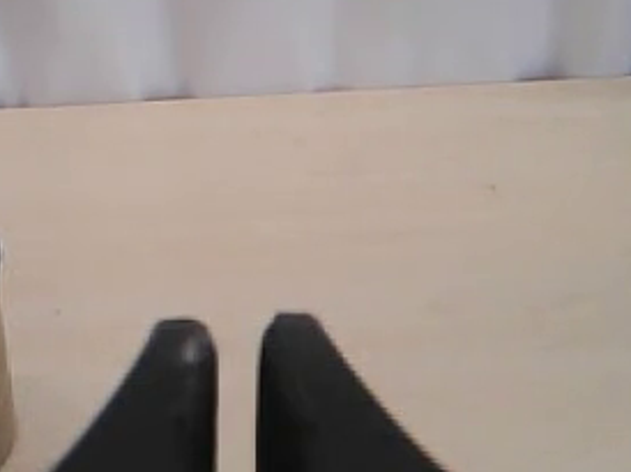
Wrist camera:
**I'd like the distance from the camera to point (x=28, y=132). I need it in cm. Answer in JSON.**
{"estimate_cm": 67.3}

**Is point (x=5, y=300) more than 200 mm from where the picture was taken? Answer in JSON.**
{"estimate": true}

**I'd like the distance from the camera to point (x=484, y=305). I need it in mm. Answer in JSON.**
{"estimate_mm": 531}

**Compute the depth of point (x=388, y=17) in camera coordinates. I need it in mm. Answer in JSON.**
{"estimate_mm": 714}

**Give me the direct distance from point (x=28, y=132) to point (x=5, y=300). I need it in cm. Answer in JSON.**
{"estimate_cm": 18.3}

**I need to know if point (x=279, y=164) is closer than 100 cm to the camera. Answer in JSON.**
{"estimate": true}

